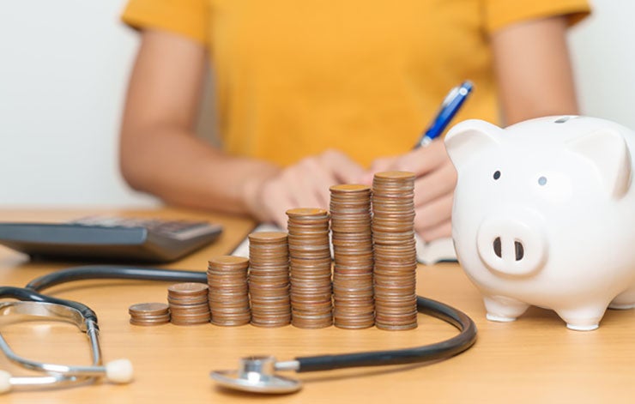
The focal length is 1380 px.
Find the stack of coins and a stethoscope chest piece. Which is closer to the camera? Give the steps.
Stack of coins: pixel (395, 250), depth ≈ 69.5 cm
Stethoscope chest piece: pixel (257, 376), depth ≈ 61.6 cm
Comparison: 61.6 < 69.5
Closer to the camera: stethoscope chest piece
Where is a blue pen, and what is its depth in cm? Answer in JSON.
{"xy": [445, 112], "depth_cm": 95.6}
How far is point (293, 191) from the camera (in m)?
0.968
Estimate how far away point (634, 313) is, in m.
0.727
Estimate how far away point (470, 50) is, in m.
1.218
